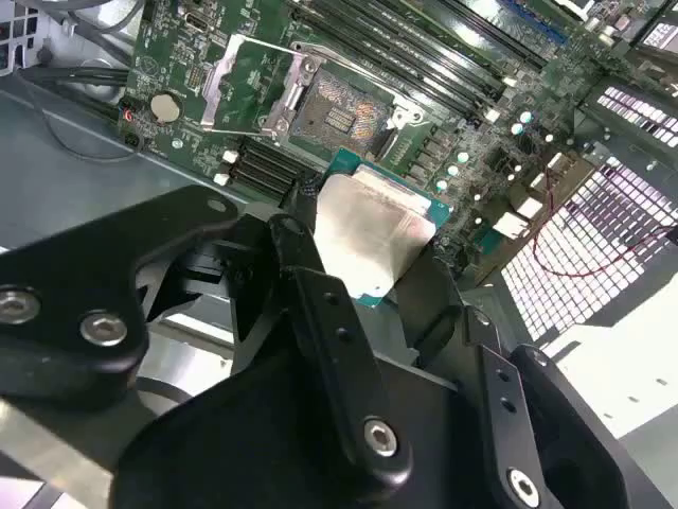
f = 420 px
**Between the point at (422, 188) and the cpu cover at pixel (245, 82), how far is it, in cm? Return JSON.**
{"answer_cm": 15}

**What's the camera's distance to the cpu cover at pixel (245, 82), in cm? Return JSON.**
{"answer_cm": 29}

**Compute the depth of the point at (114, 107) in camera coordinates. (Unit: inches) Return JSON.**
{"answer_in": 12}

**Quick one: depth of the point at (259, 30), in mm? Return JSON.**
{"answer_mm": 270}

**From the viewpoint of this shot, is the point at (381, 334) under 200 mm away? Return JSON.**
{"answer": false}

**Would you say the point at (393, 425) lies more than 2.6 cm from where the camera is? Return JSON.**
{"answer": true}

